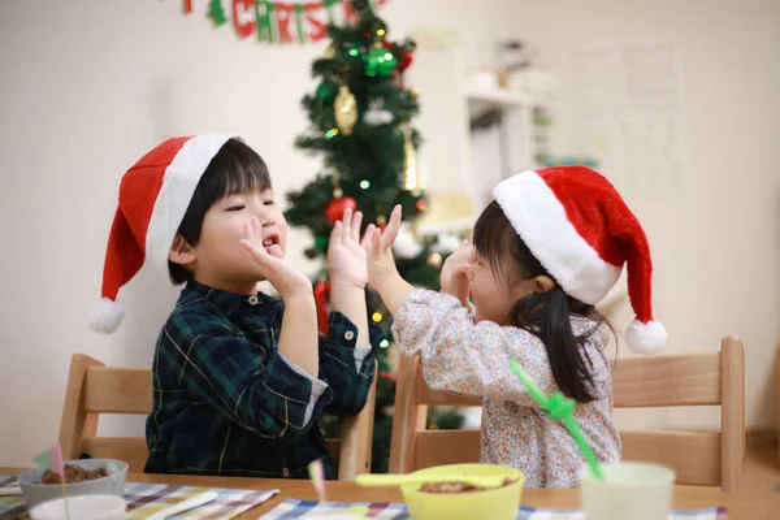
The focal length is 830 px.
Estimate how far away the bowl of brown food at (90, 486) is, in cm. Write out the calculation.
Edges: (20, 487), (127, 474)
Actual size across the view ≈ 11.0 cm
Apparent size = √((127 − 20)² + (487 − 474)²) = 108 px
Distance = focal length × actual size / apparent size = 830 × 11.0 / 108 = 84.5 cm
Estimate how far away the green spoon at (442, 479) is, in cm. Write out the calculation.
Edges: (355, 478), (510, 481)
Actual size across the view ≈ 13.4 cm
Apparent size = √((510 − 355)² + (481 − 478)²) = 155 px
Distance = focal length × actual size / apparent size = 830 × 13.4 / 155 = 71.8 cm
